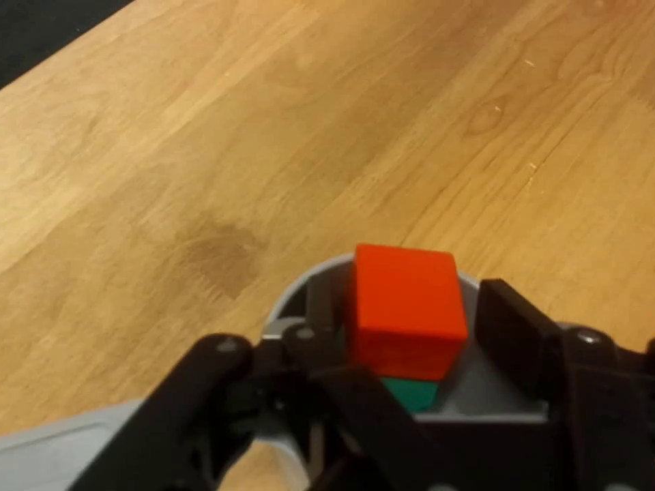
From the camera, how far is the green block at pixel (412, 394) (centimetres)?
16.3 centimetres

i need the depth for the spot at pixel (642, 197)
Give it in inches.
10.4 inches

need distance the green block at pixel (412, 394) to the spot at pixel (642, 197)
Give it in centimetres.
18.5 centimetres

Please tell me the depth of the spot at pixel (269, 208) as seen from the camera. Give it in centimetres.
23.0 centimetres

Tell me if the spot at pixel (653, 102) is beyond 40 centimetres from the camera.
No

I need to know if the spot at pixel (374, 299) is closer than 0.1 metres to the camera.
No

